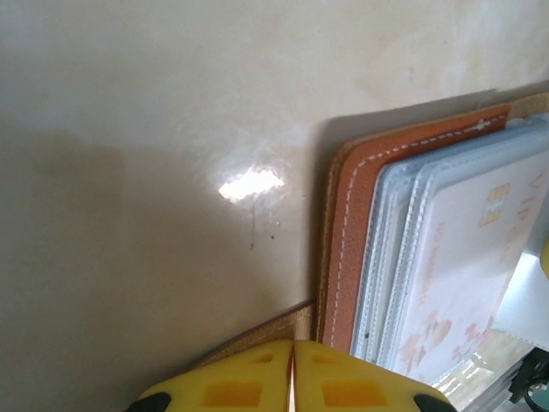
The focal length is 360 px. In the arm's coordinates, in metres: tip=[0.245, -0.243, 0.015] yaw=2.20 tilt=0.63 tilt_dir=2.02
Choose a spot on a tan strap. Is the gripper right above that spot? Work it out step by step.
Tan strap: at (267, 330)
Spot straight below the gripper: (287, 351)
Gap right in the picture ≈ -0.007 m
Gap up in the picture ≈ 0.013 m
Picture right, in the arm's axes = (cos(yaw), sin(yaw)) = (cos(2.20), sin(2.20)) = (-0.589, 0.808)
Picture up, in the arm's axes = (-sin(yaw), cos(yaw)) = (-0.808, -0.589)
Move = gap right * picture right + gap up * picture up = -0.007 * (-0.589, 0.808) + 0.013 * (-0.808, -0.589) = (-0.006, -0.013) m
Target = tip + move = (0.245, -0.243) + (-0.006, -0.013) = (0.239, -0.256) m
Distance to move = sqrt((-0.006)^2 + (-0.013)^2) = 0.014 m
Lined up (within 0.02 m)? 0.014 < 0.02, so yes
